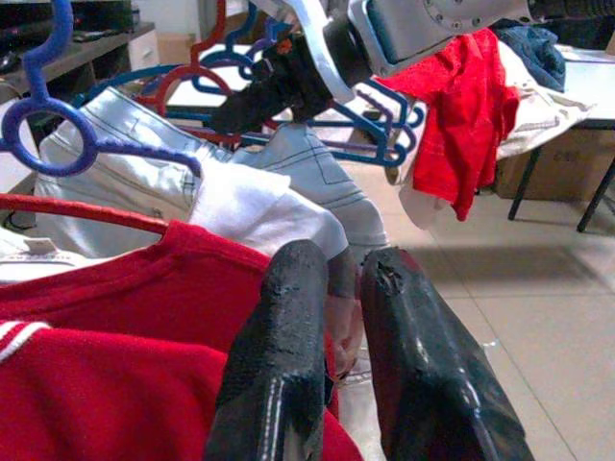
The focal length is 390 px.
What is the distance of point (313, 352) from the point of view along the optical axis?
0.06 m

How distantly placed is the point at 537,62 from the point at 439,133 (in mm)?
433

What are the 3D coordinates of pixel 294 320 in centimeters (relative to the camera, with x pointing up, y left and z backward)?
(-1.5, 0.3, -6.5)

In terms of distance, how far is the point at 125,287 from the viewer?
191 millimetres

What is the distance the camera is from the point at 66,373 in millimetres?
145

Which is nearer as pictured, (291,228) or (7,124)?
(7,124)

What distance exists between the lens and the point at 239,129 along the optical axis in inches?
12.70

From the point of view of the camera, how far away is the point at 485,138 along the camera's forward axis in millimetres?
720

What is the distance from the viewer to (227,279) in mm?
203

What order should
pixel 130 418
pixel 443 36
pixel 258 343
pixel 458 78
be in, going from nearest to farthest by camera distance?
pixel 258 343 < pixel 130 418 < pixel 443 36 < pixel 458 78

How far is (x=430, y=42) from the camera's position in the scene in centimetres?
24.6

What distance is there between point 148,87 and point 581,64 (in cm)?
123.3

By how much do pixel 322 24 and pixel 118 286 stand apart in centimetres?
21.5

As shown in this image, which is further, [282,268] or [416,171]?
[416,171]

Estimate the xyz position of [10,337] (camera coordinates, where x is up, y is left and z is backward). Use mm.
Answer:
(-38, 110, -141)

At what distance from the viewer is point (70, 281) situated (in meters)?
0.19

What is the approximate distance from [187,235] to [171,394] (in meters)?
0.07

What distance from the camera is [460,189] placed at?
0.73 m

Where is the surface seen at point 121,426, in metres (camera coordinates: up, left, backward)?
(-0.076, 0.075, -0.152)

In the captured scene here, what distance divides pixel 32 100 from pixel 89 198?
130 millimetres

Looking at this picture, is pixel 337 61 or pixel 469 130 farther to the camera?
pixel 469 130

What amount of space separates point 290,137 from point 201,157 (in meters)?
0.08

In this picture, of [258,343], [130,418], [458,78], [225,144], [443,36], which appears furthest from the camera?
[458,78]
